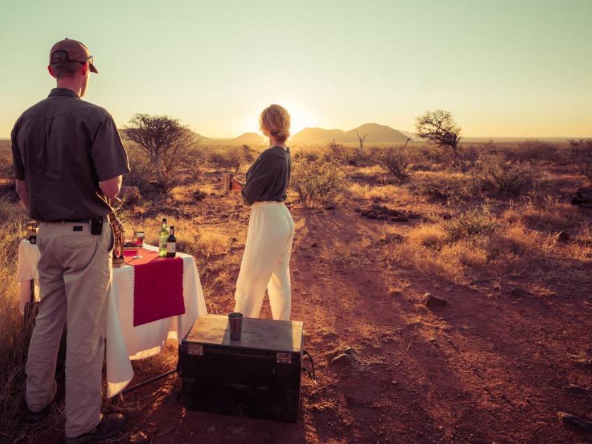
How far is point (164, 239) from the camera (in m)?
3.81
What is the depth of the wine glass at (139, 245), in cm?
398.6
